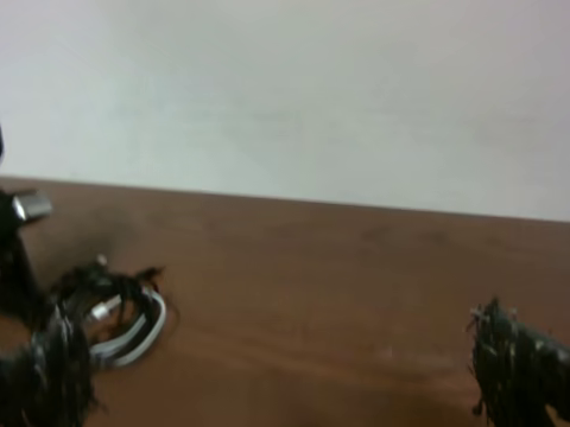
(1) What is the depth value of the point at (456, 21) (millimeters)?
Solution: 484 mm.
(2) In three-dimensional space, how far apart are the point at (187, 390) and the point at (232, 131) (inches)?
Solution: 15.6 in.
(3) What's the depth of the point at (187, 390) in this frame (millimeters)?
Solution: 329 mm.
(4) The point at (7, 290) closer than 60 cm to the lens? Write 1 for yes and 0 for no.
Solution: 1
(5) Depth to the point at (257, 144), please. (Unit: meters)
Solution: 0.608 m.
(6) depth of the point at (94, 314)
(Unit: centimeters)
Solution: 36.6 cm.
